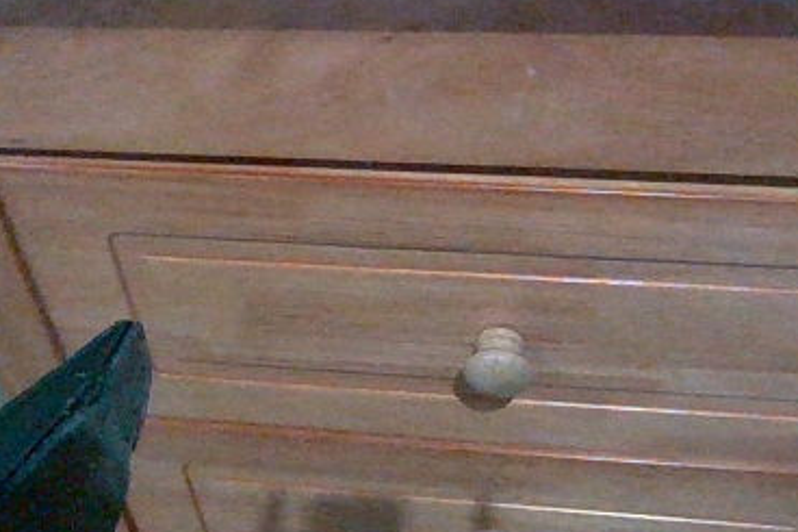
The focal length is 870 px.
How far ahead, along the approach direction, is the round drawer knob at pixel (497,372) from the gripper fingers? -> 7.0 inches along the approach axis.
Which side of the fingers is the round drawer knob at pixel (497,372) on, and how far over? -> Approximately 1.0 inches to the right.
